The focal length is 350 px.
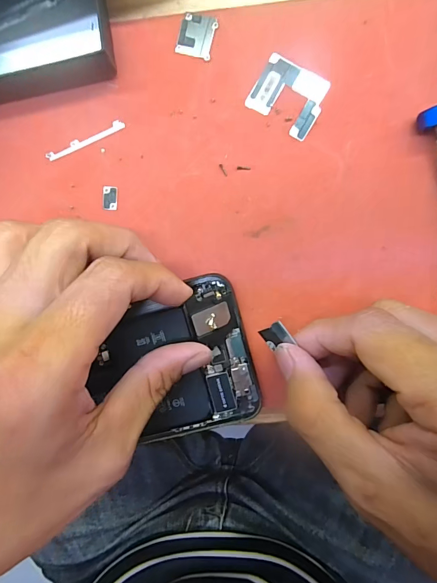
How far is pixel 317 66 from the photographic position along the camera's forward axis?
0.16 m

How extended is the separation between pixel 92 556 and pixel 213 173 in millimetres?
376

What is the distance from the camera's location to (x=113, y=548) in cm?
33.8

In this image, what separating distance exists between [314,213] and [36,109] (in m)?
0.15

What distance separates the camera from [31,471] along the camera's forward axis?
10.5cm

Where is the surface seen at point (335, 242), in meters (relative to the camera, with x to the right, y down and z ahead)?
(0.058, -0.024, 0.171)

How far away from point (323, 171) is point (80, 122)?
0.12 meters

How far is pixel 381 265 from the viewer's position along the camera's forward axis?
0.561 feet

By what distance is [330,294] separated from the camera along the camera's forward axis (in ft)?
0.57

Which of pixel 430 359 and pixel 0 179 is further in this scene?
pixel 0 179

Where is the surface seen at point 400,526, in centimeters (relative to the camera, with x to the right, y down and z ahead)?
(6.1, 7.9, 11.6)

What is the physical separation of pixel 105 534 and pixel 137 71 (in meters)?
0.40

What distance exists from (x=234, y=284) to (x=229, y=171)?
0.06 metres

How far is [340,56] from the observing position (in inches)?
6.32

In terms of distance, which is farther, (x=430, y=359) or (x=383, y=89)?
(x=383, y=89)

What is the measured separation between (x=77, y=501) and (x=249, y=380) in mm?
90

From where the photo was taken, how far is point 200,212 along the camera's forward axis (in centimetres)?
17.5

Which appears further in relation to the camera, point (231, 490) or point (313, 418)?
point (231, 490)

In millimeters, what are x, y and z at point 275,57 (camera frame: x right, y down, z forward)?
(27, -110, 163)

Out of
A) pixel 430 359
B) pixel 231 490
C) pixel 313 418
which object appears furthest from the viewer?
pixel 231 490

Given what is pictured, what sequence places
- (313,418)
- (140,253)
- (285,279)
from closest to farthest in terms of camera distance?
(313,418) → (140,253) → (285,279)

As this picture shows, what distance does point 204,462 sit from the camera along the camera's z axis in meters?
0.42

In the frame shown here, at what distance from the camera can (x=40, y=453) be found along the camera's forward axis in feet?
0.34
